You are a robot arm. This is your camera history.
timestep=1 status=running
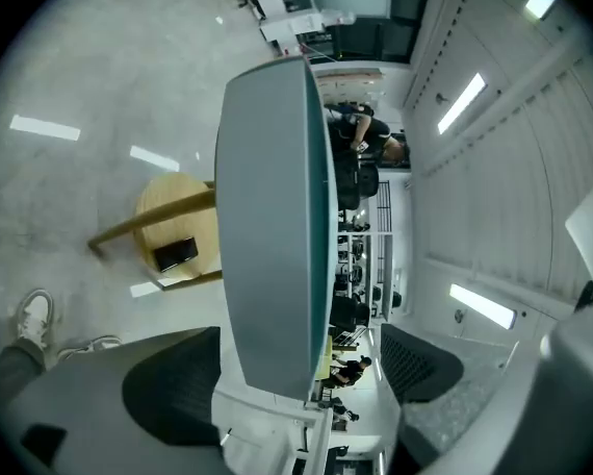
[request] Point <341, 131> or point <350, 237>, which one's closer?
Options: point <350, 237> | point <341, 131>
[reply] point <341, 131>
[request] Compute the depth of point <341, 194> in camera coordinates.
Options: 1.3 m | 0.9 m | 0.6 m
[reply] 1.3 m
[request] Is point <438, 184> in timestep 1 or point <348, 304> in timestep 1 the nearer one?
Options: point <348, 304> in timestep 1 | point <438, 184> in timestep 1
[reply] point <348, 304> in timestep 1
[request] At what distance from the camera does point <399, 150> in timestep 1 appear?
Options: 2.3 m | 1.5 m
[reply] 1.5 m
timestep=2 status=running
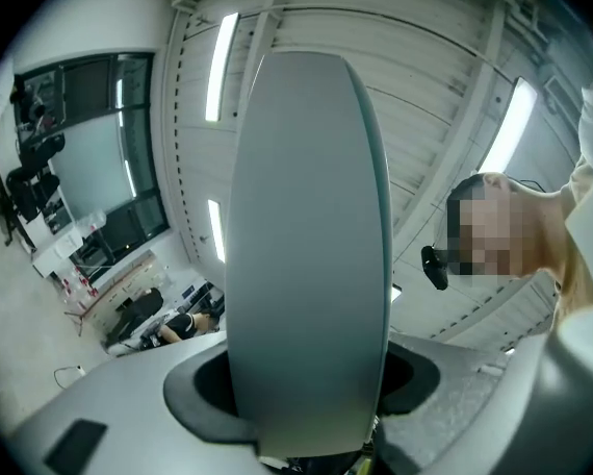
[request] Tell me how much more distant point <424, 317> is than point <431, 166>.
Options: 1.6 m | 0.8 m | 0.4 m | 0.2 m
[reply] 0.8 m
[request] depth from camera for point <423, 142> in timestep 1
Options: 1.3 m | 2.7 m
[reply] 2.7 m
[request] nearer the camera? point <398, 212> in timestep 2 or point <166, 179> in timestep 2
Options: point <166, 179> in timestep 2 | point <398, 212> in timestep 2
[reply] point <398, 212> in timestep 2
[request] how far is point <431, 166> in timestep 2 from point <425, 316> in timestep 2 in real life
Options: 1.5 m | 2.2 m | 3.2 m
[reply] 2.2 m
